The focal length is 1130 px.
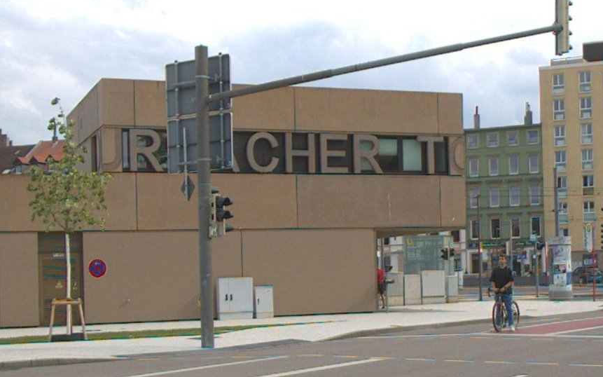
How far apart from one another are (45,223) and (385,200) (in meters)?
11.6

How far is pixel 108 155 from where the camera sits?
37.0 meters

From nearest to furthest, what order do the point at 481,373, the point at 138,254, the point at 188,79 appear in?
the point at 481,373, the point at 188,79, the point at 138,254

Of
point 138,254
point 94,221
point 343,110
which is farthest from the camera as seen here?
point 343,110

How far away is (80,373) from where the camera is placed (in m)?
18.0

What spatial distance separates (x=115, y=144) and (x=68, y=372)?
19566mm

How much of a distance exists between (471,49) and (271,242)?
707 inches

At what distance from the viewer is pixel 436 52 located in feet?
71.9

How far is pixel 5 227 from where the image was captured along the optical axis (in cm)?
3589

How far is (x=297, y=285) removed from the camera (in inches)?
1525

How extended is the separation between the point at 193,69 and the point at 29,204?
12463 mm

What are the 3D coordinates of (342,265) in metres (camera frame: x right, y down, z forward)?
(1.44, 2.55, 39.26)

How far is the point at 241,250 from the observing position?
38.2 meters

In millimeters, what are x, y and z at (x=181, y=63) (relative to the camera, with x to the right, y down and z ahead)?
(-2661, -2647, 25761)

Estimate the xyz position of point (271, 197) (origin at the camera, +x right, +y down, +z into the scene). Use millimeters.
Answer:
(-1003, 301, 38651)

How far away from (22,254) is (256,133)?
336 inches

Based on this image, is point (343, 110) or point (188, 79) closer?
point (188, 79)

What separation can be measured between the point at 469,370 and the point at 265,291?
21.8 m

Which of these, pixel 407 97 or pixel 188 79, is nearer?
pixel 188 79

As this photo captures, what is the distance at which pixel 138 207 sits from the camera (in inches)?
1466

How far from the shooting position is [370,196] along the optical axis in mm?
39820

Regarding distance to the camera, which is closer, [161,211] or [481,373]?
[481,373]

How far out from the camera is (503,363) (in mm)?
17444
